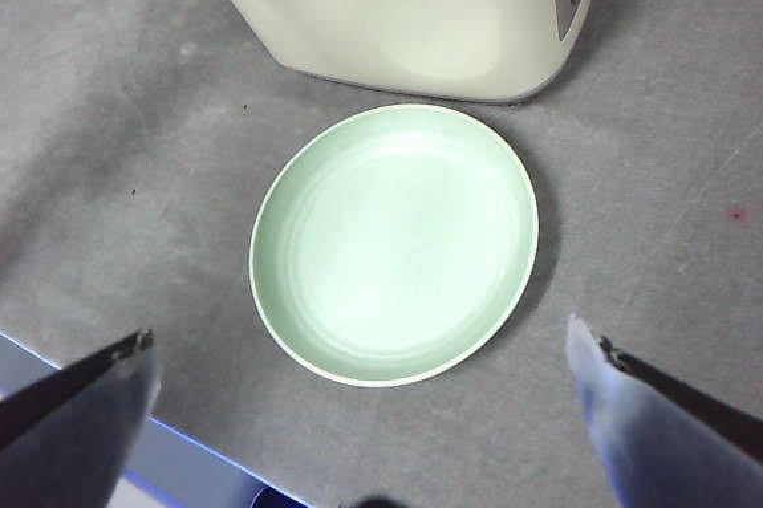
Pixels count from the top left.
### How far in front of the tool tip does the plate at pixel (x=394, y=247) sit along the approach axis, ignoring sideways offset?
about 0.260 m

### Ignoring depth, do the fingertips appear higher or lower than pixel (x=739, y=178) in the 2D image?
lower

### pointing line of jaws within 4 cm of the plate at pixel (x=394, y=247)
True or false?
false

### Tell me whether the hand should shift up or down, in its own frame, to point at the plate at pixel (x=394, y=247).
down

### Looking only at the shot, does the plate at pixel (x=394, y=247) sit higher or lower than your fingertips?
higher

